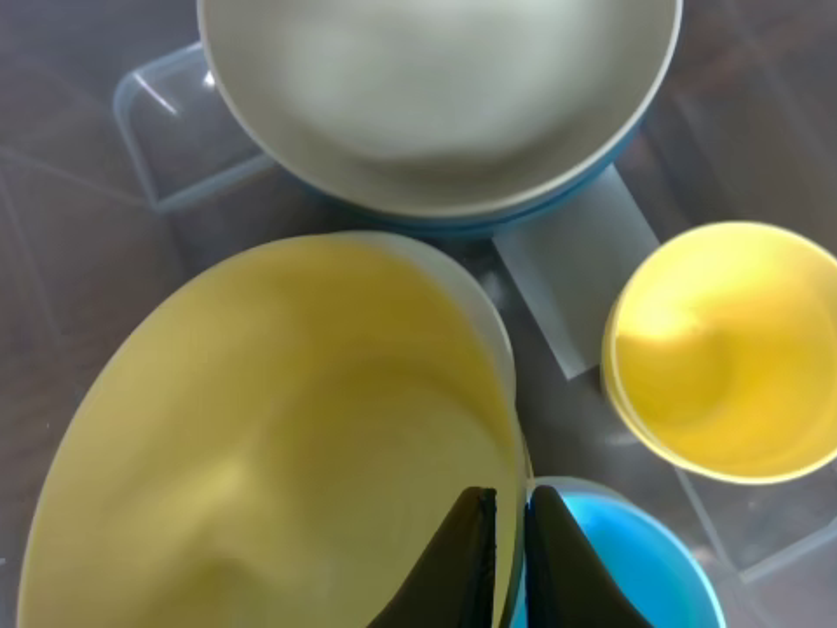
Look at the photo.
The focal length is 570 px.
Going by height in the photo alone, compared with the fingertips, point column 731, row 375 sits higher.
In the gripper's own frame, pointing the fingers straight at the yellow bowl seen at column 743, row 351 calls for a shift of 10.0 cm right and 4.1 cm down.
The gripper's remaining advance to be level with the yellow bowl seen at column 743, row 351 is 12.8 cm.
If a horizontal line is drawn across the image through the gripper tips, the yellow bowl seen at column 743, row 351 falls above it.
